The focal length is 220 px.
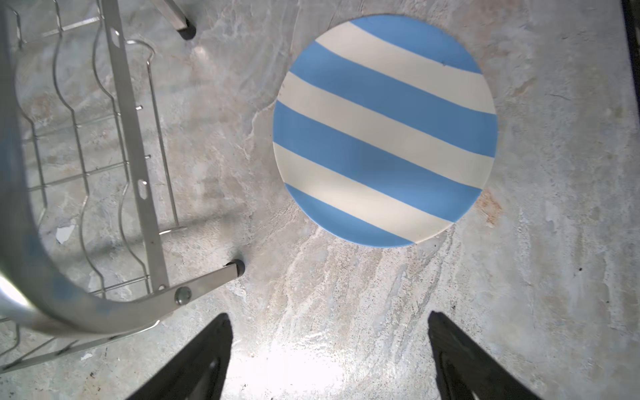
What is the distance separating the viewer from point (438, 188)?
0.204 metres

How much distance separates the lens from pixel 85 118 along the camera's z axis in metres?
0.226

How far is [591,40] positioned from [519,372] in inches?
11.65

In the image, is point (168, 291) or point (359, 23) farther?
point (359, 23)

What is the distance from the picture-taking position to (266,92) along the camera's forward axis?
22.1 cm

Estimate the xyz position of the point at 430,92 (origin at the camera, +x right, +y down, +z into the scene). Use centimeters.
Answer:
(9.4, -9.2, 21.1)

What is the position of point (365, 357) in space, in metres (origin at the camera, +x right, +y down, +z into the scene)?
(0.032, 0.135, 0.202)

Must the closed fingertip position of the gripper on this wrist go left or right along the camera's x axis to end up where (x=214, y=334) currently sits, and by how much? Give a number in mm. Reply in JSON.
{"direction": "left", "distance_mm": 41}

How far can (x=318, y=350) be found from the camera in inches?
8.03

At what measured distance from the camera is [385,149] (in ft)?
0.686

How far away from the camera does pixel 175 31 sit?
0.229 metres

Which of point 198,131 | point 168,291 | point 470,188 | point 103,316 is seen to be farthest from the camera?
point 198,131

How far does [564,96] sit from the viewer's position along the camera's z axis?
210mm

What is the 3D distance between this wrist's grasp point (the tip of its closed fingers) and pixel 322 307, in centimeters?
12.1

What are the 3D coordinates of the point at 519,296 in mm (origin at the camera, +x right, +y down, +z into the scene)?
(169, 84, 201)

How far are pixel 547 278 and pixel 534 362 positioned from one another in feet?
0.229

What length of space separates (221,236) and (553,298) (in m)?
0.305

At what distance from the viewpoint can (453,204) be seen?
0.199 meters

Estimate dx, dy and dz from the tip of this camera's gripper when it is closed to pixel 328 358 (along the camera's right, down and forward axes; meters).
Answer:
(0.000, 0.086, 0.109)

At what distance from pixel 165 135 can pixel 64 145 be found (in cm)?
10.4

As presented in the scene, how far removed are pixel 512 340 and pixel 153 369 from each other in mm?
326

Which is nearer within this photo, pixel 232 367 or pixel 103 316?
pixel 103 316

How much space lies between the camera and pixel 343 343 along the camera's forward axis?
204 mm

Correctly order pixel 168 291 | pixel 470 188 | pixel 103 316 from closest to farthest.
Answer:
pixel 103 316, pixel 168 291, pixel 470 188

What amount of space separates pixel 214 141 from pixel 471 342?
0.773 feet

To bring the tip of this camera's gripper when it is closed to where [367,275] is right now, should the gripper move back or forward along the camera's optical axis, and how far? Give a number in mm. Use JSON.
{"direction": "forward", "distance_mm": 112}

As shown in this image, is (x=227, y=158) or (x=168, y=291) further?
(x=227, y=158)
